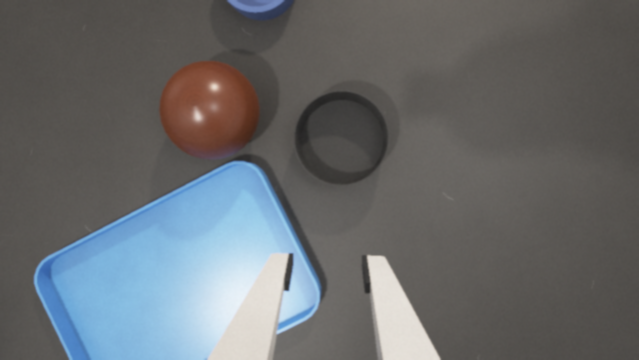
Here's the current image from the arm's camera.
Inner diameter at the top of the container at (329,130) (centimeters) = 6
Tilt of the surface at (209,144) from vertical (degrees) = 40
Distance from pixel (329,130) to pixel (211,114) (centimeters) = 9
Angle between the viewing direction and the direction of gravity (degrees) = 4
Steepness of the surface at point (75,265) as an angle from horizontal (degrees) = 0
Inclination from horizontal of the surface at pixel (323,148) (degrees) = 0
